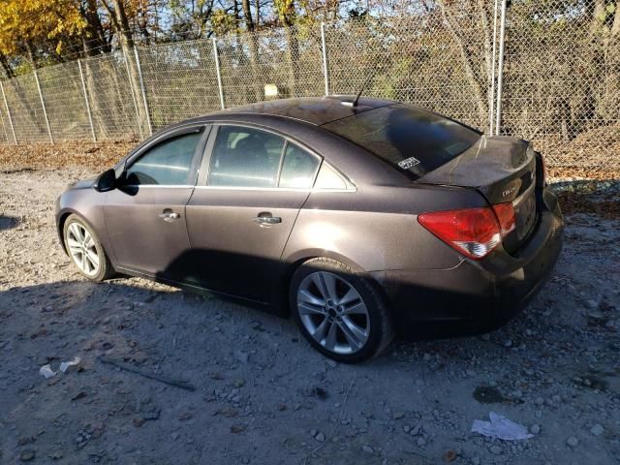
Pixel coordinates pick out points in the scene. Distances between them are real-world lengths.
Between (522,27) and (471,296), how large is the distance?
5742 millimetres

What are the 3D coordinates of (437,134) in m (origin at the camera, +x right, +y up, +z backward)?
(0.90, 0.69, -3.60)

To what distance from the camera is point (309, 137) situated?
331cm

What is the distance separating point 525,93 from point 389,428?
6.03m

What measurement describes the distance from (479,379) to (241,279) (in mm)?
1696

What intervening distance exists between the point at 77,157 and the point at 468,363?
12906mm

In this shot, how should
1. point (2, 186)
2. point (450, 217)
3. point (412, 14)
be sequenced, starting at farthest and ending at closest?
point (2, 186)
point (412, 14)
point (450, 217)

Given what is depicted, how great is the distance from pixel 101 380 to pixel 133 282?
1.61 meters

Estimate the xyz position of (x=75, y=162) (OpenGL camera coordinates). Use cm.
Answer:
(-592, 177, -1289)

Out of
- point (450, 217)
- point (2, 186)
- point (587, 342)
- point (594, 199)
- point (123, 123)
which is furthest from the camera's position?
point (123, 123)

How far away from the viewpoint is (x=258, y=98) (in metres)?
10.3

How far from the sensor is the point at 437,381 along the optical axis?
3070 mm

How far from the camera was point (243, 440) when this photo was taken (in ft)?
9.00

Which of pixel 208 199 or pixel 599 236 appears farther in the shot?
pixel 599 236

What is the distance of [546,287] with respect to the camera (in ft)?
13.0

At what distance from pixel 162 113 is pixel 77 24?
714 cm

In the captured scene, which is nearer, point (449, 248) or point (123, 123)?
point (449, 248)

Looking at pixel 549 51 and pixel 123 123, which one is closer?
pixel 549 51

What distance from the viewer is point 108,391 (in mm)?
3271

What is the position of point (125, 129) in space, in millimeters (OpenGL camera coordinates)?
(-5162, 2886, -14305)

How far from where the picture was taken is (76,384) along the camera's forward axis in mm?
3381

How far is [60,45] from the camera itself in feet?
62.2

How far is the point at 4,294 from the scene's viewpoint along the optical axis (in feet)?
15.9
